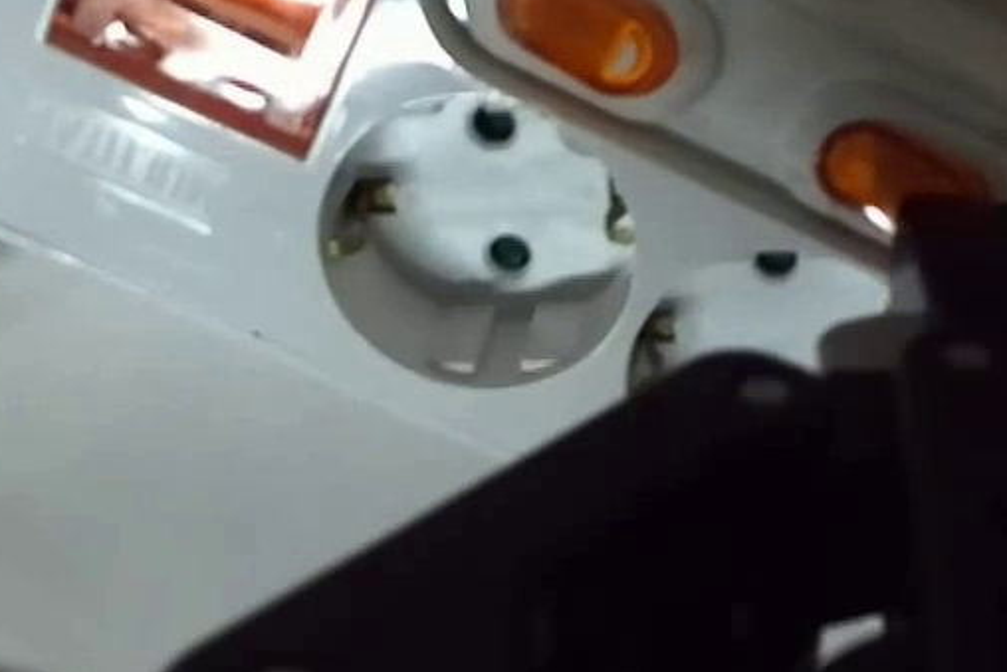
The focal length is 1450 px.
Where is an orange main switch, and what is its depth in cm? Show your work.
Location: (881, 169)
Edges: (878, 227), (923, 141)
Span in pixels = √((923 - 878)² + (227 - 141)²) = 97 px
Physical span ≈ 1.2 cm
Distance from the camera = focal length · physical span / span in pixels = 1450 · 1.2 / 97 = 17.9 cm
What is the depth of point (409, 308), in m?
0.190
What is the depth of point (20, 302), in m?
0.229
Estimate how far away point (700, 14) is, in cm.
17.0
